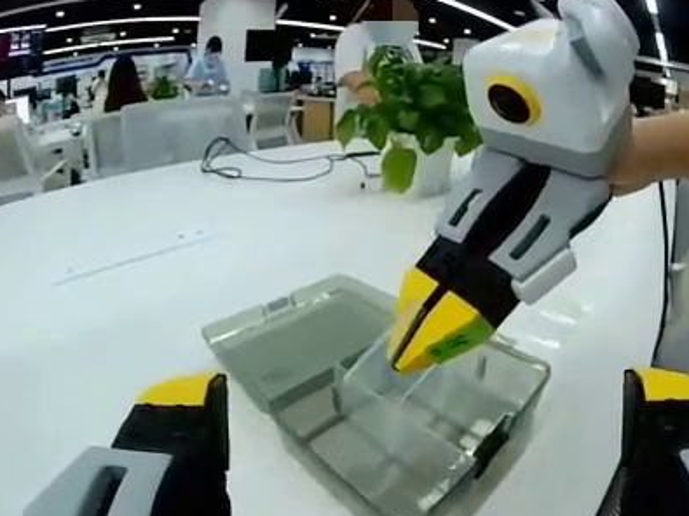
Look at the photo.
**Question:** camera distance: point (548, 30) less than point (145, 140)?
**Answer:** yes

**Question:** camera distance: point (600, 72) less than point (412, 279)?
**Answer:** yes

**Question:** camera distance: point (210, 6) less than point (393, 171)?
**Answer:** no

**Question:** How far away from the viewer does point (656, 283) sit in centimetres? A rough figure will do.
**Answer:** 38 cm

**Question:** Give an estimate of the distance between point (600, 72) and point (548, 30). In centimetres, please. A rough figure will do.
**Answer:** 3 cm

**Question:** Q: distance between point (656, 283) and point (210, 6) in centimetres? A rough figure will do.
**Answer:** 593 cm

